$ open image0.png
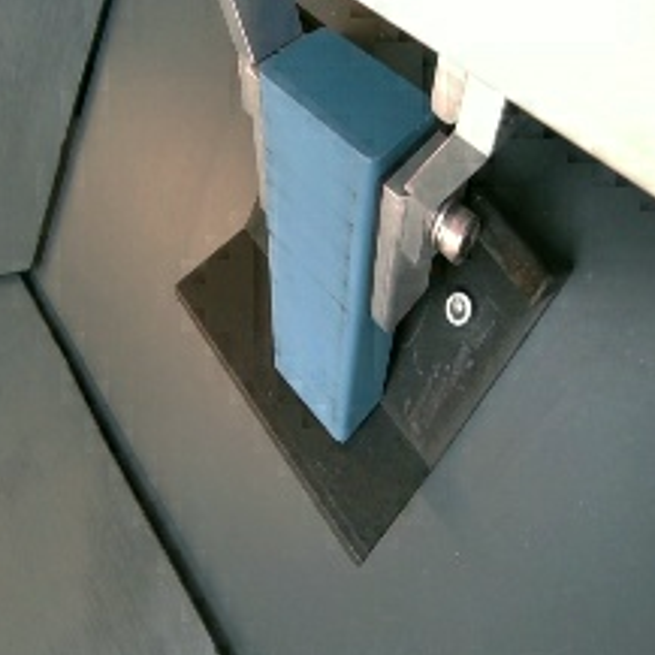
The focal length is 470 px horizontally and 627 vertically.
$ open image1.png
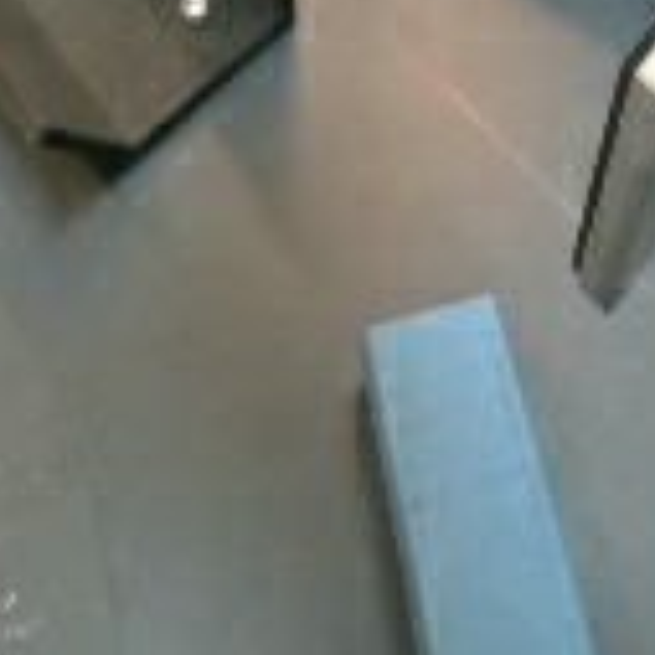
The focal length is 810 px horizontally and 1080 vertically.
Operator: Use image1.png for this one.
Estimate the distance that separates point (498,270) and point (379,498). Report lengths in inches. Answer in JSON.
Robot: {"result_in": 2.8}
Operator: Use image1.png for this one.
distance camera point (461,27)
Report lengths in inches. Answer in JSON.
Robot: {"result_in": 12.3}
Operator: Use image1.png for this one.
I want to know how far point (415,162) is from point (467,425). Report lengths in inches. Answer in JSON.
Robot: {"result_in": 3.6}
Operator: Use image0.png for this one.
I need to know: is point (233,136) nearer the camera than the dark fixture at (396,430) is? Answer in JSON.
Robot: {"result": false}
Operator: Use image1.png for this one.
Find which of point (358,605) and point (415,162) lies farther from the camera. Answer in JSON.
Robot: {"result": "point (415,162)"}
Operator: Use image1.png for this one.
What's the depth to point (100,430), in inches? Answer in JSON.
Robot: {"result_in": 10.0}
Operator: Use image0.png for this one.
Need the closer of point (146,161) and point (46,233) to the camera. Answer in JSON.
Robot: {"result": "point (146,161)"}
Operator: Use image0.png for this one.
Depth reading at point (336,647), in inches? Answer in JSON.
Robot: {"result_in": 9.0}
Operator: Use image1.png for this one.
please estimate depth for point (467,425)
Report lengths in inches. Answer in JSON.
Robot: {"result_in": 8.8}
